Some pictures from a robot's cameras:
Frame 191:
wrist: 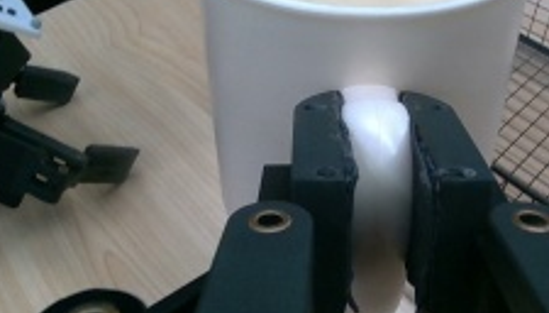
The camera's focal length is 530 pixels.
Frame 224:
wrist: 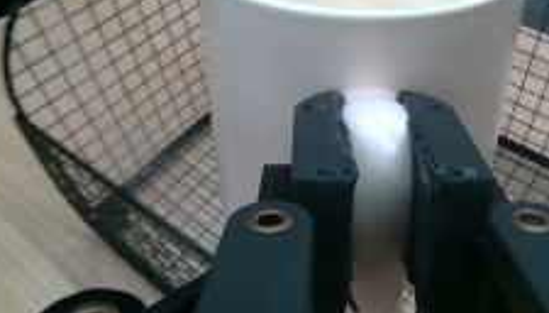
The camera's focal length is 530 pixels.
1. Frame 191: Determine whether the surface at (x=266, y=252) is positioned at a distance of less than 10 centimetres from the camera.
Yep
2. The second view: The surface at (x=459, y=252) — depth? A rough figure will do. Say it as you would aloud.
Seven centimetres
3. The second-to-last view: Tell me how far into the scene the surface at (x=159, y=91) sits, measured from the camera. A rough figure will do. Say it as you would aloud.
Forty-one centimetres
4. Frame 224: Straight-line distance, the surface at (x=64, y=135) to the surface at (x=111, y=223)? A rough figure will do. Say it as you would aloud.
Ten centimetres
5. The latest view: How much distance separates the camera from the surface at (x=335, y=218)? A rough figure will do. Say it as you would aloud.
Seven centimetres
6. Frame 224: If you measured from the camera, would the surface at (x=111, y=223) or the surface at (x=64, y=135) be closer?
The surface at (x=111, y=223)
